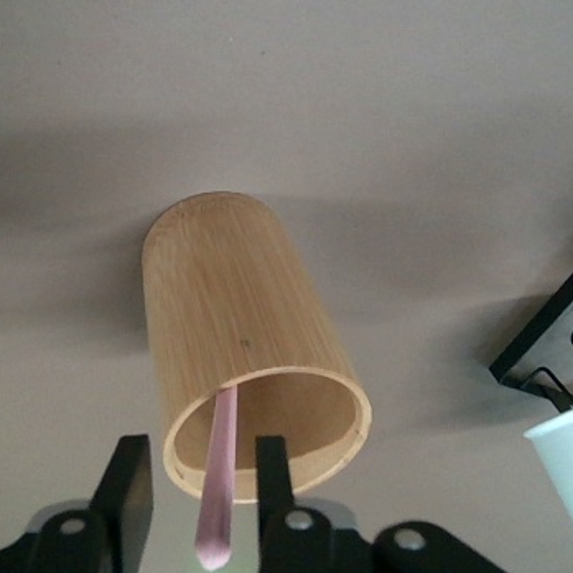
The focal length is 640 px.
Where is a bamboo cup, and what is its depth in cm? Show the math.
Location: (242, 331)
Edges: (153, 357), (335, 334)
Apparent size = √((335 - 153)² + (357 - 334)²) = 183 px
Actual size ≈ 7.5 cm
Distance = focal length · actual size / apparent size = 640 · 7.5 / 183 = 26.2 cm
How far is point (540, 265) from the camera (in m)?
0.41
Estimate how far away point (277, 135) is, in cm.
31.7
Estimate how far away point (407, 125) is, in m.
0.33
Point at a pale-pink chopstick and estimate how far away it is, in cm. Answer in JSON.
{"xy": [218, 488], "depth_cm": 16.6}
